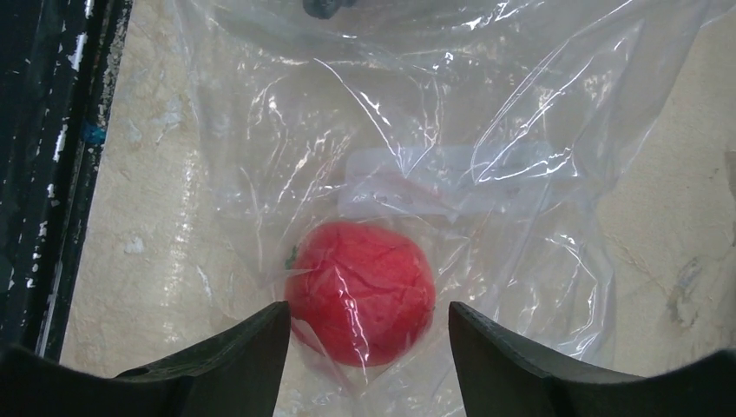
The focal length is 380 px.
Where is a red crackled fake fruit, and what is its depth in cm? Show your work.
Pixel: (361, 291)
Edge pixels: (291, 278), (433, 313)
Size in pixels = √((433 − 291)² + (313 − 278)²) = 146 px
Actual size ≈ 6.0 cm
Distance from the camera = focal length × actual size ÷ size in pixels = 380 × 6.0 ÷ 146 = 15.6 cm
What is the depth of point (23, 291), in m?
0.182
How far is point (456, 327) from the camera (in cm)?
13.3
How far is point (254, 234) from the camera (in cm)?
20.1
